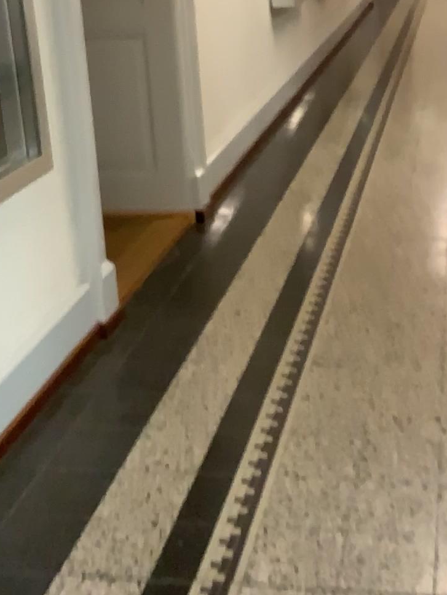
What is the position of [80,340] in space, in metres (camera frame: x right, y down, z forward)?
(-0.45, 0.13, 3.27)

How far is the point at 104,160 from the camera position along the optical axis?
4.45 meters

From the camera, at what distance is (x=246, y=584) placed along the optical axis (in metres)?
2.17

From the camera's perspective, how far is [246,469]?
102 inches

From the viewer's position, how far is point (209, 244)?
4.26 metres

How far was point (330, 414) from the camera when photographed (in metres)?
2.81

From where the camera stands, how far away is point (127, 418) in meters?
2.88

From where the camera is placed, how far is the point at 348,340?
3.26 m

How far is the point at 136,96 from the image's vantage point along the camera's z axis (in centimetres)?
434

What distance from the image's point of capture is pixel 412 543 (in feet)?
7.36

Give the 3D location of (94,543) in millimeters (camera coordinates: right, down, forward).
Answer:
(-286, 549, 2352)

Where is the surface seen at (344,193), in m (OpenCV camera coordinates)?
(0.58, -0.51, 4.79)
